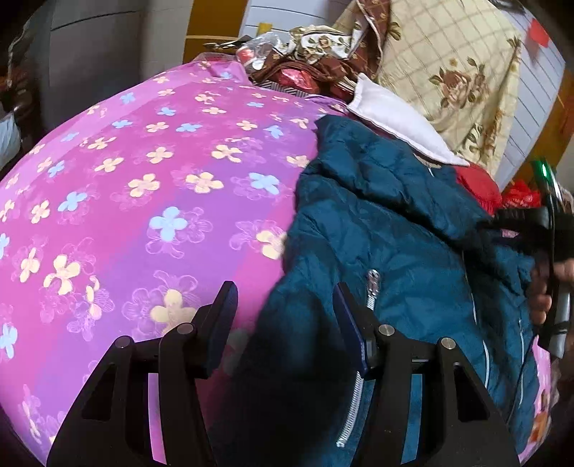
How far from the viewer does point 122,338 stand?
64 millimetres

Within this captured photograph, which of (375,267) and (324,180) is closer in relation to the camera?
(375,267)

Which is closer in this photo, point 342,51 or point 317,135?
point 317,135

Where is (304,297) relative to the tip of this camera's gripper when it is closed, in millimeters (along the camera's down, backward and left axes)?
(8, -15, -14)

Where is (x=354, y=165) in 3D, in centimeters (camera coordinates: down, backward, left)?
(-8.9, -26.3, -9.1)

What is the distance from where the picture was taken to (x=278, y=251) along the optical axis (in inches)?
8.02

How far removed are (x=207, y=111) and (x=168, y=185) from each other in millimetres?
232

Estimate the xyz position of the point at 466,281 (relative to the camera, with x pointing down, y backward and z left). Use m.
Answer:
(0.062, -0.218, -0.247)

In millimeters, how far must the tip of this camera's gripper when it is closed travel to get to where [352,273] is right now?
77

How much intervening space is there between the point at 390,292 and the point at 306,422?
0.419 ft

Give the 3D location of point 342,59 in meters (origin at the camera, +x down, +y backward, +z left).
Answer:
(-0.683, -0.638, -0.225)

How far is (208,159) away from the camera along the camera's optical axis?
0.878 ft

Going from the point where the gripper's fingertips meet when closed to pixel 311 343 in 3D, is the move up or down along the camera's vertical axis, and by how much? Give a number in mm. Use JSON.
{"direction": "down", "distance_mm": 34}

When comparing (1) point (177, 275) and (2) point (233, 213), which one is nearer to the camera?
(1) point (177, 275)

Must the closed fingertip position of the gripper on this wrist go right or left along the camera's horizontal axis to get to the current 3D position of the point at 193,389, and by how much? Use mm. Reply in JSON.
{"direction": "left", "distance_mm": 27}

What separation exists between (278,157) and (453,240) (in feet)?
0.935

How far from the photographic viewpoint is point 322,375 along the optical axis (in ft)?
0.383

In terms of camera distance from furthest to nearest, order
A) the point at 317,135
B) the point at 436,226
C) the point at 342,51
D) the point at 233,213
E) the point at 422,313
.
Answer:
the point at 342,51, the point at 317,135, the point at 436,226, the point at 233,213, the point at 422,313

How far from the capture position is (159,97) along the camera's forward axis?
0.357m

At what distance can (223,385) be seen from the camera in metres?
0.120

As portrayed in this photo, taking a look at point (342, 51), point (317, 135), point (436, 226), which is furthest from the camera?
point (342, 51)

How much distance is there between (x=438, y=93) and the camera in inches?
24.42

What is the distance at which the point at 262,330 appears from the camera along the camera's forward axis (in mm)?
129

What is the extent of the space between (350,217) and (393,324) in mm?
109

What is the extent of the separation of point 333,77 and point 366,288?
30.79 inches

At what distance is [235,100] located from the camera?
0.432 m

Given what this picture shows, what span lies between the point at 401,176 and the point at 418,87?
73.9cm
